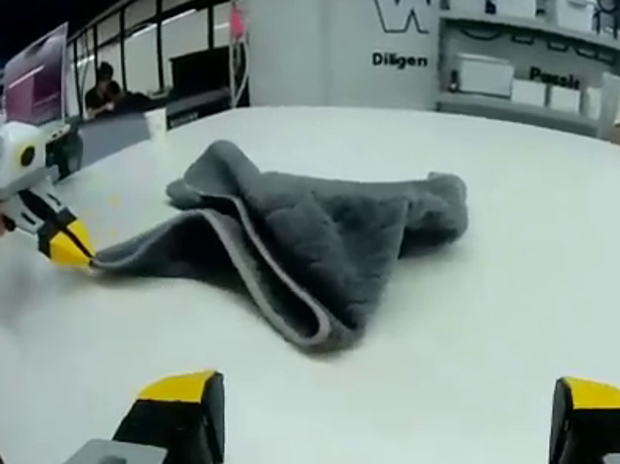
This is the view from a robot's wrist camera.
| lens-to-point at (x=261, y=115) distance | 3.6 feet |
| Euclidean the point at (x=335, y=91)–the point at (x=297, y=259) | 9.1 feet |
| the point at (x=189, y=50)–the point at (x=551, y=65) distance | 13.3 feet |
